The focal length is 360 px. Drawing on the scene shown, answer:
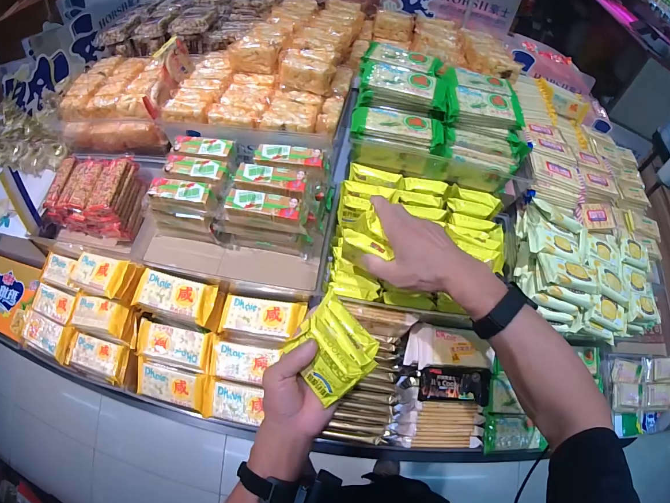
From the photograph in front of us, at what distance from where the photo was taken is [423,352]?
504 mm

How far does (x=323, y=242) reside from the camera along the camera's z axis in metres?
0.534

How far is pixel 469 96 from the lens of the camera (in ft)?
1.595

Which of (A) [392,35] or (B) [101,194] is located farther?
(A) [392,35]

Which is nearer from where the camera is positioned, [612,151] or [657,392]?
[657,392]

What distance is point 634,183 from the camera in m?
0.752

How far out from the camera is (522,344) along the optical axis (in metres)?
0.307

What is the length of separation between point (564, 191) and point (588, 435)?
429mm

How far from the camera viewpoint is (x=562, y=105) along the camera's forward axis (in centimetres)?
70.3

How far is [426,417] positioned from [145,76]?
2.516 ft

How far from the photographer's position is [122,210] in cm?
54.4

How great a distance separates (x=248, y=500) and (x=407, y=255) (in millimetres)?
317

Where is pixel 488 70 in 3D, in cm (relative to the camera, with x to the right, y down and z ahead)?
(28.3, -35.4, 57.5)

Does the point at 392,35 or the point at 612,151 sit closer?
the point at 392,35

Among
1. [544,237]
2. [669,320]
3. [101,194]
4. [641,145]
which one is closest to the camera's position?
[544,237]

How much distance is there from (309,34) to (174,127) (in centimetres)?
28.0

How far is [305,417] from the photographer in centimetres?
33.5

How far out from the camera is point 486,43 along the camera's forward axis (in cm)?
60.5

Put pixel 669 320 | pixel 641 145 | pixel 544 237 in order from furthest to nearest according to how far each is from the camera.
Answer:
pixel 641 145 > pixel 669 320 > pixel 544 237

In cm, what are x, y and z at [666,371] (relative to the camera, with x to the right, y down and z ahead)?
(76.5, 27.4, 52.1)

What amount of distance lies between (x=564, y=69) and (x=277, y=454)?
1.637m

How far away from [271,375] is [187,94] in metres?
0.452

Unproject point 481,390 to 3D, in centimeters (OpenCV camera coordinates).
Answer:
(22.4, 21.5, 48.8)
